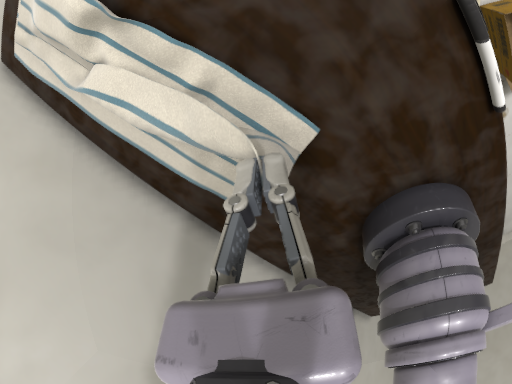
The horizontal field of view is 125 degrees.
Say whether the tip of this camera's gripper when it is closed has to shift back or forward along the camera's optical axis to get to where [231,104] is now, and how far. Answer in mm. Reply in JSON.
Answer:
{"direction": "forward", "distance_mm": 109}

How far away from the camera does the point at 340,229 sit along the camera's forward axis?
37.0cm

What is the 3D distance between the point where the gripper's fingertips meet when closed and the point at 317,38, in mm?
147

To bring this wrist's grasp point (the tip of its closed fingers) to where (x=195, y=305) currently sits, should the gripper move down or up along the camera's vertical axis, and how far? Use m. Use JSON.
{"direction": "down", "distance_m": 0.038}

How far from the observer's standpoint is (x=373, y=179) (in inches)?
10.96

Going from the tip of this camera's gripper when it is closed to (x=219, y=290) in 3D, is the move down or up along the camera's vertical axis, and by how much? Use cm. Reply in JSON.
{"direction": "down", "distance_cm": 3.5}

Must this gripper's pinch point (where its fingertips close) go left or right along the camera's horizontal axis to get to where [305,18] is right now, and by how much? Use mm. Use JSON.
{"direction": "right", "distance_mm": 39}

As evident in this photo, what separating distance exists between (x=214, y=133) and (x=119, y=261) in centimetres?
27.4

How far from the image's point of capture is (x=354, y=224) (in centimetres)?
35.3

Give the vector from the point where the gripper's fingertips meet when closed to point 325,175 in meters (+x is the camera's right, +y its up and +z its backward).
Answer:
(0.086, 0.015, -0.162)

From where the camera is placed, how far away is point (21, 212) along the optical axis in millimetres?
213

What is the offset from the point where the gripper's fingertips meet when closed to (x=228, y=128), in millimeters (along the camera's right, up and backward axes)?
(-21, 35, -16)

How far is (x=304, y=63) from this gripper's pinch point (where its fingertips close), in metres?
0.137

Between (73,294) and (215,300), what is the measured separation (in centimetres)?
31.6

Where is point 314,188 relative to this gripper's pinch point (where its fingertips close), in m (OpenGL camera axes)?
(0.076, -0.001, -0.183)

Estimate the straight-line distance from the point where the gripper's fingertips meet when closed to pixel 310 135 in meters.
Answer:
0.140

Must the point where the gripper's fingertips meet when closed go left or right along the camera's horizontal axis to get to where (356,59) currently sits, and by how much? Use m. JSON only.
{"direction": "right", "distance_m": 0.089}

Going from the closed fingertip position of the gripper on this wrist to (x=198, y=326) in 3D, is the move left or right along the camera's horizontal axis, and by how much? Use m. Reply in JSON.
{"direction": "left", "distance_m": 0.019}

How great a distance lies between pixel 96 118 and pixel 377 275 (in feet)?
1.562

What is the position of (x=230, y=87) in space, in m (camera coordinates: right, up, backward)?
(-0.026, 0.107, -0.222)
